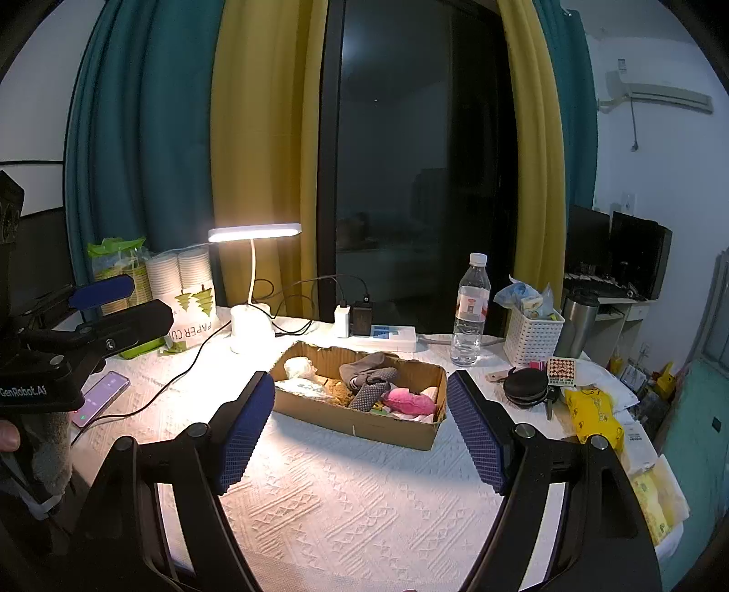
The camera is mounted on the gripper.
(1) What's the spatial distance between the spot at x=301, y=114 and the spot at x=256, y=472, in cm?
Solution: 74.2
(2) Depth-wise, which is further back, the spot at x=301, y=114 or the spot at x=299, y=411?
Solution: spot at x=301, y=114
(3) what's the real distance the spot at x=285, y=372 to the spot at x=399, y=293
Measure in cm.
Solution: 74.7
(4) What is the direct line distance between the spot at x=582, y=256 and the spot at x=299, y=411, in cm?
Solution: 164.4
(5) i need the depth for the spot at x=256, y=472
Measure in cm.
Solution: 29.6
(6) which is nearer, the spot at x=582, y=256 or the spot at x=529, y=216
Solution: spot at x=529, y=216
